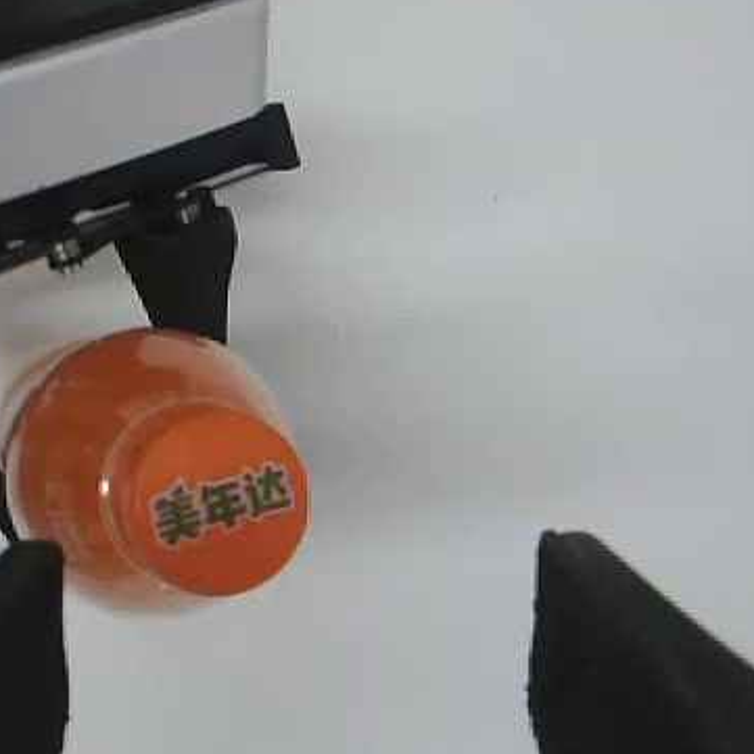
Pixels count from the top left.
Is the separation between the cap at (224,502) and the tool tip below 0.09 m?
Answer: Yes.
